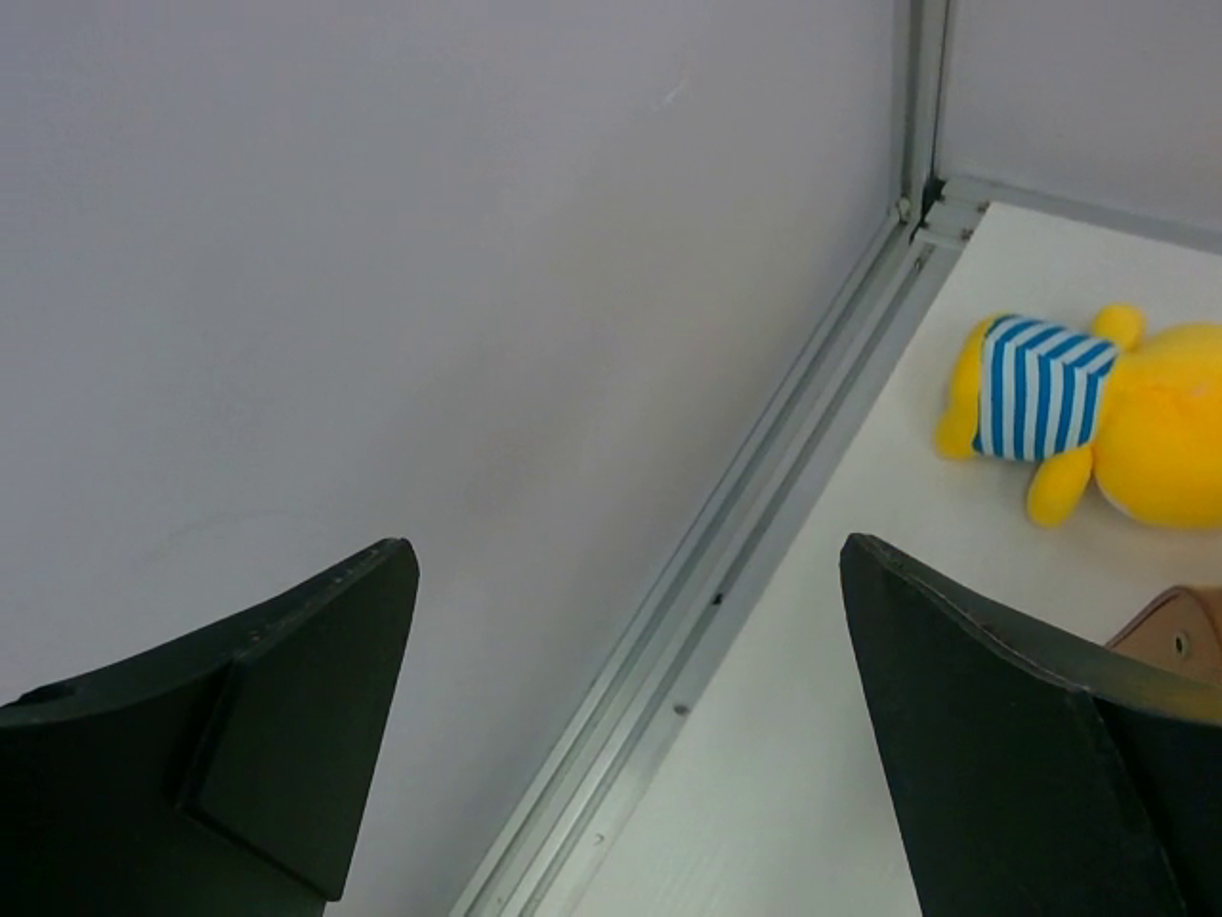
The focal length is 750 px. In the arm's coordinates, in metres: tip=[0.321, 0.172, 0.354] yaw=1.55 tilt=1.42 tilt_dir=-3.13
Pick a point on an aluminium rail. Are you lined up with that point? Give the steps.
Aluminium rail: pixel (764, 554)
Going straight down, the gripper lands at: (776, 782)
Gap right in the image ≈ 0.006 m
Gap up in the image ≈ 0.142 m
Image right, in the arm's axes = (cos(yaw), sin(yaw)) = (cos(1.55), sin(1.55)) = (0.021, 1.000)
Image up, in the arm's axes = (-sin(yaw), cos(yaw)) = (-1.000, 0.021)
Move = gap right * image right + gap up * image up = 0.006 * (0.021, 1.000) + 0.142 * (-1.000, 0.021) = (-0.142, 0.009) m
Target = tip + move = (0.321, 0.172) + (-0.142, 0.009) = (0.179, 0.181) m
Distance to move = sqrt((-0.142)^2 + 0.009^2) = 0.142 m
Lined up (within 0.02 m)? 0.142 >= 0.02, so no
